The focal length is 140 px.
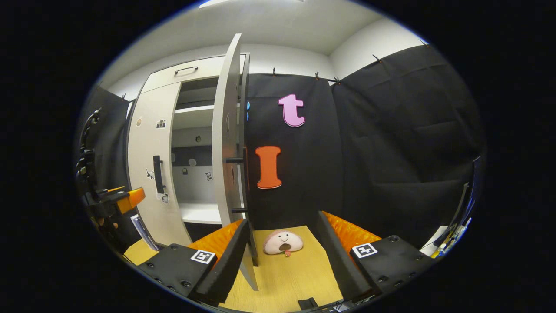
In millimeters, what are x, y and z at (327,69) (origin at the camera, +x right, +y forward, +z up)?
(652, 1404, 1371)

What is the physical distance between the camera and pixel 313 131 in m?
0.953

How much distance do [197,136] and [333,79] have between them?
125.5 cm

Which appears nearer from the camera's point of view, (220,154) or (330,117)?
(220,154)

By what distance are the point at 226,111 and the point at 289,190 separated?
0.787m

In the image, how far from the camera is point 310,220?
935 mm

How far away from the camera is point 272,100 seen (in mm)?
913

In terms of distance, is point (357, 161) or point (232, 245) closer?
point (232, 245)

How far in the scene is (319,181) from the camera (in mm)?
951

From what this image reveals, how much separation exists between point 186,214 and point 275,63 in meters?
1.727

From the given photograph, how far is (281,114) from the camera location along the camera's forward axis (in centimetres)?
91.8

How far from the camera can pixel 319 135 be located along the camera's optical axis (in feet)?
3.149

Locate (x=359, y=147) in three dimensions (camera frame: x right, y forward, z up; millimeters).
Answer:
(596, 911, 104)

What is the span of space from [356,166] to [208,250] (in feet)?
3.531

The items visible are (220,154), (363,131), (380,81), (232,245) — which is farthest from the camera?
(363,131)

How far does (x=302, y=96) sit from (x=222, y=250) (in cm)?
109.7

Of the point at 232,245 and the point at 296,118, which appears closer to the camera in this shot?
the point at 232,245

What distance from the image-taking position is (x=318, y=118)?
37.94 inches

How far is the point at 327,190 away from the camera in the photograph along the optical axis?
961 millimetres

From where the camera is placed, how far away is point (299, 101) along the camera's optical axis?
940 mm

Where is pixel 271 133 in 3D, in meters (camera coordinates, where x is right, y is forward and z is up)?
(-0.047, 0.904, 0.197)

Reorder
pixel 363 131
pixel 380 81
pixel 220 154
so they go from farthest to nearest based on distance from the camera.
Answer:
pixel 363 131, pixel 380 81, pixel 220 154

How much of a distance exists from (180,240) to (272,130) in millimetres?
855
